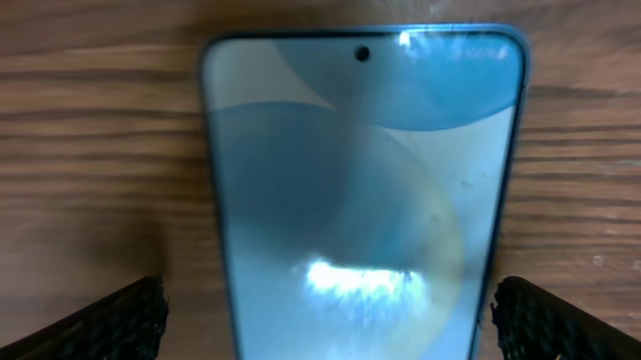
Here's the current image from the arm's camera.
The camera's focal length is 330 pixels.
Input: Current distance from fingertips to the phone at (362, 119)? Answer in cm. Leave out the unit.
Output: 5
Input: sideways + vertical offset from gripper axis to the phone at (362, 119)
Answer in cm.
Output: 1 right and 5 up
